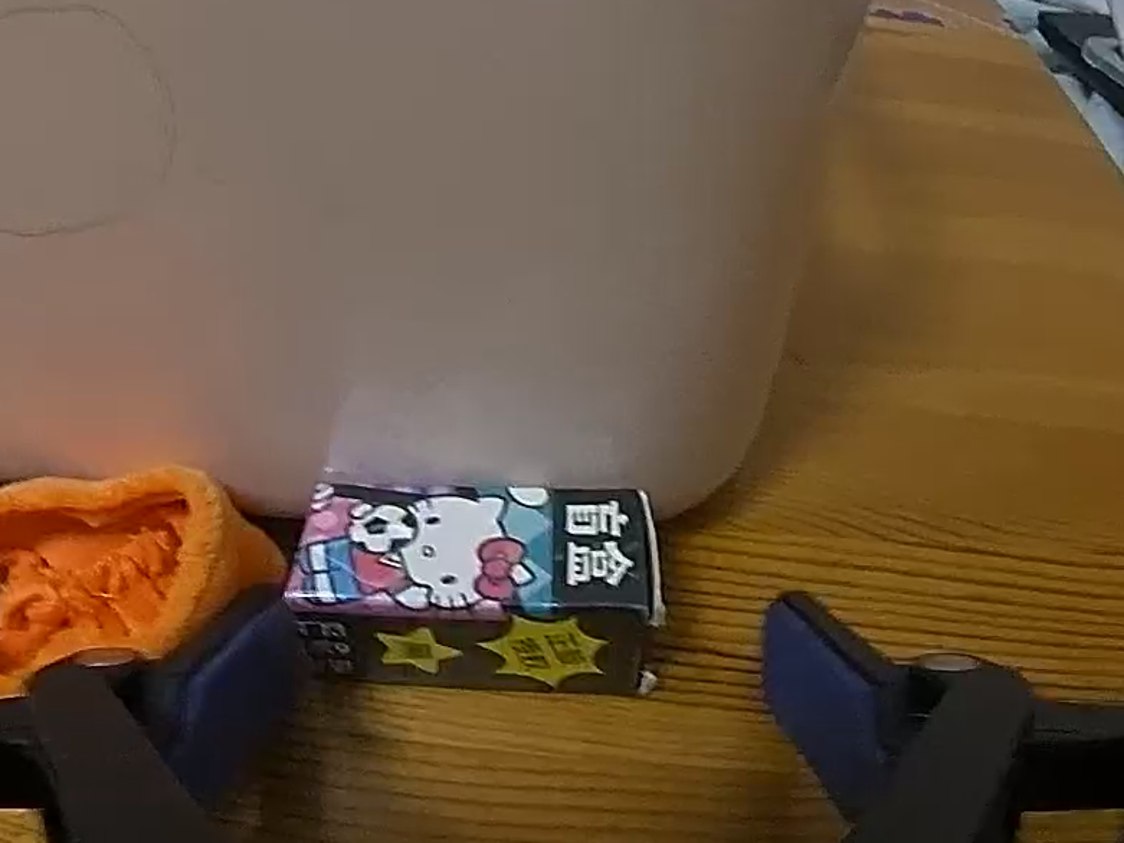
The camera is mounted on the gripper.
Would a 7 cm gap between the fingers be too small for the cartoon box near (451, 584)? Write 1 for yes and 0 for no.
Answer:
0
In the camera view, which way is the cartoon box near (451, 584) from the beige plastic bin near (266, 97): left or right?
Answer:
right
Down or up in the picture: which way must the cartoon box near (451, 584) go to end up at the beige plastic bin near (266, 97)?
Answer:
up
